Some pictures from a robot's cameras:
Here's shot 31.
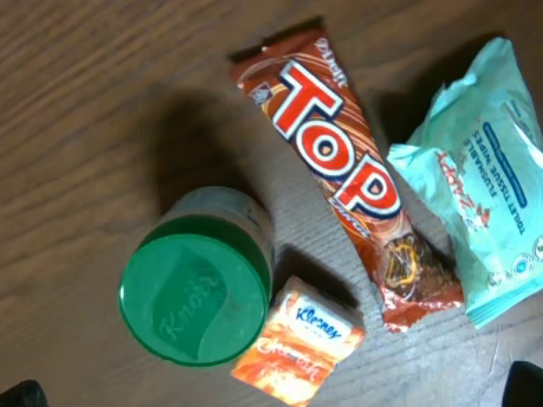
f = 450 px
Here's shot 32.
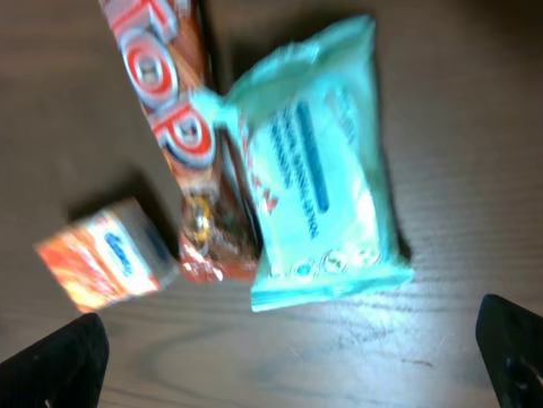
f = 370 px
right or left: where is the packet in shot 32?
left
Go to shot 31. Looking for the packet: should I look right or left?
right
